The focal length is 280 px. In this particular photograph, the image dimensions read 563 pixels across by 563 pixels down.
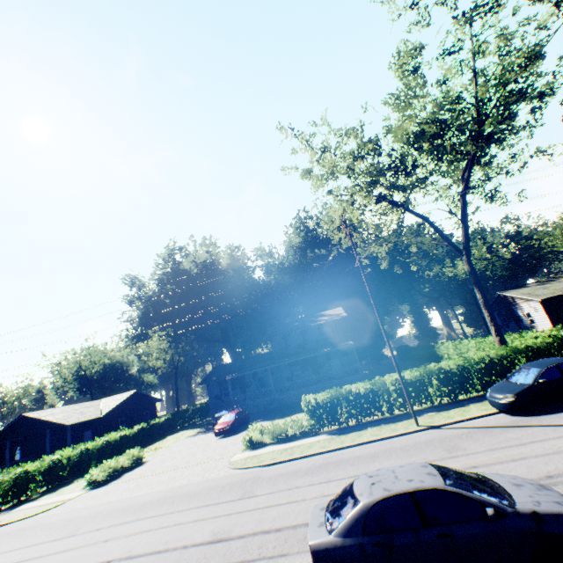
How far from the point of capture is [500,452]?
916 cm

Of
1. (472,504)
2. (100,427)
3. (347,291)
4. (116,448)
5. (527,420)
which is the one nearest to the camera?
(472,504)

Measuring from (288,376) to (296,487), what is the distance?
2661cm

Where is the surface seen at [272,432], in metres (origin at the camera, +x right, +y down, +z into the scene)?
(-0.58, 9.55, 17.81)

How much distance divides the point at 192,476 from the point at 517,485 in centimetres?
1534

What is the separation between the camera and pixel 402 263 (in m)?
52.0

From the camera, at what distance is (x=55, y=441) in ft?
114

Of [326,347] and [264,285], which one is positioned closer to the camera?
[326,347]

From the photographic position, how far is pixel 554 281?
33406 mm

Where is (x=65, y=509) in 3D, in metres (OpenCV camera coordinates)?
(-11.93, 12.61, 15.55)

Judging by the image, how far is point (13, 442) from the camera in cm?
3559

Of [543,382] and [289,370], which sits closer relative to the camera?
[543,382]

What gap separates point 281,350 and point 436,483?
3346 centimetres

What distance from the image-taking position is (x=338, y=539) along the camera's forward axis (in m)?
5.08

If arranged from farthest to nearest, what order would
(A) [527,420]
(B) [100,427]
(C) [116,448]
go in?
(B) [100,427], (C) [116,448], (A) [527,420]

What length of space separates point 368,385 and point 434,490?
1285cm

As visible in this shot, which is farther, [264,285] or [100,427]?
[264,285]

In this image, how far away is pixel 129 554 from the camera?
8.91 m

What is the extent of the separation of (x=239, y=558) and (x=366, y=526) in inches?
173

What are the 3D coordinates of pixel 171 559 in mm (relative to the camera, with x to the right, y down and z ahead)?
(-3134, 7941, 8055)

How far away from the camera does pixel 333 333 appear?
3706cm

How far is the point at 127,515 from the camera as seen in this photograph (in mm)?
12320

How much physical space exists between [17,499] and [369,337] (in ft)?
155
